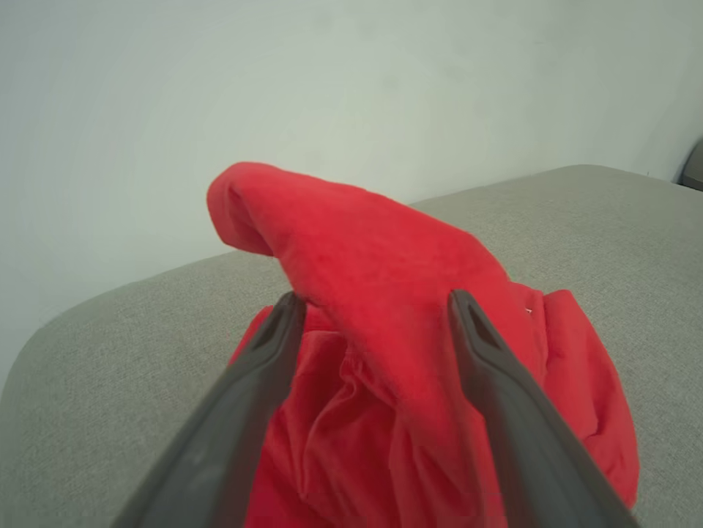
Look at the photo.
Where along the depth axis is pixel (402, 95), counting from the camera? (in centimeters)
48.9
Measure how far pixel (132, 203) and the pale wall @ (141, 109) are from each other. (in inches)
3.9
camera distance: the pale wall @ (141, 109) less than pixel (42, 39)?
No
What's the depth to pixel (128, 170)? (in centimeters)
40.3
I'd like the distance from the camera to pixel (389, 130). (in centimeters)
50.7
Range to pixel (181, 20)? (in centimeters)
35.9
